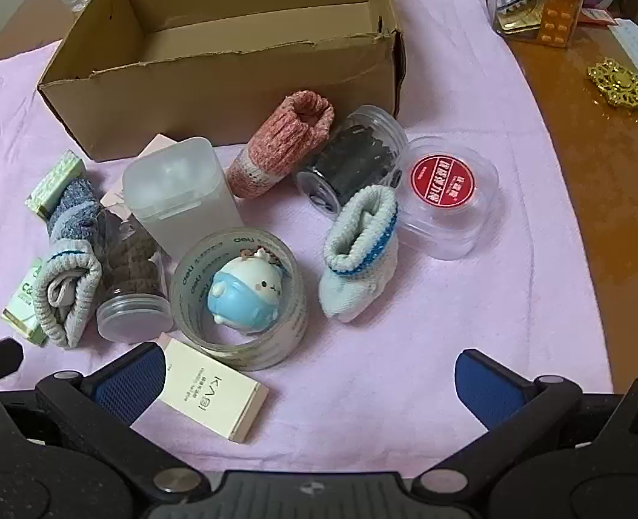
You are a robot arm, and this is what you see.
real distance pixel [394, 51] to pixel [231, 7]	27.5 cm
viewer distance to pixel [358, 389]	28.0 cm
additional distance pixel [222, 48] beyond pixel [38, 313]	19.4 cm
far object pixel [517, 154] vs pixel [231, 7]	pixel [231, 7]
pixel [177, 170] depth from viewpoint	27.7 cm
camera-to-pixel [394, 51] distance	29.7 cm
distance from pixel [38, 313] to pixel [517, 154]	38.7 cm
